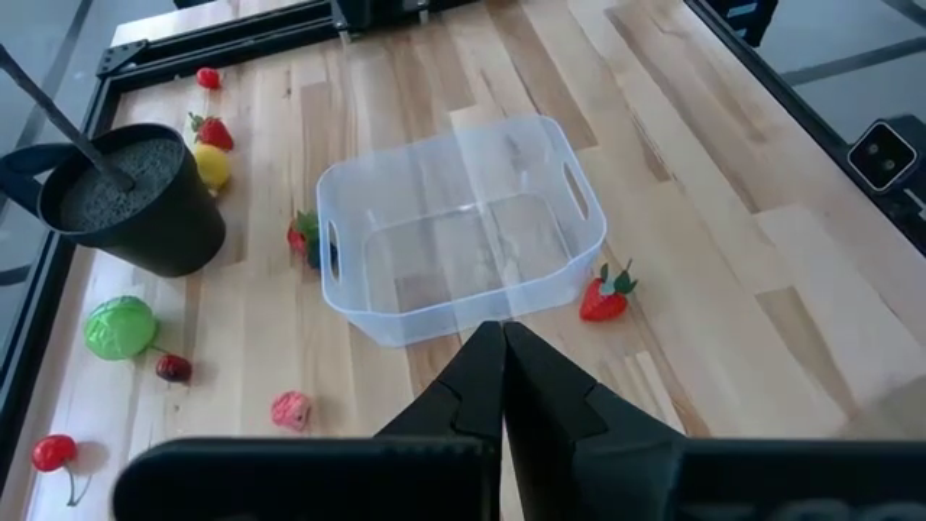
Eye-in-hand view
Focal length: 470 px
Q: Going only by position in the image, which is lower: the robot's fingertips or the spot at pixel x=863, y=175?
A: The robot's fingertips
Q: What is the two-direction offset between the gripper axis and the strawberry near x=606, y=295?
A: Right: 93 mm and down: 85 mm
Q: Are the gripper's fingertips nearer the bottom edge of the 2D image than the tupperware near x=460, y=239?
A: Yes
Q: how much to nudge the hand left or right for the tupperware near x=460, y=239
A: Left: 17 mm
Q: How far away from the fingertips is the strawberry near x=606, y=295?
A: Approximately 257 mm
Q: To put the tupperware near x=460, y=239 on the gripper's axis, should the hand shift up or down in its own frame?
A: Down
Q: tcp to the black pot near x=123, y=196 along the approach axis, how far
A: Approximately 273 mm
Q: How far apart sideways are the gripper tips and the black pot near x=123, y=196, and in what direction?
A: Left: 288 mm
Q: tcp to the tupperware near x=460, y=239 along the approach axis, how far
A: Approximately 298 mm
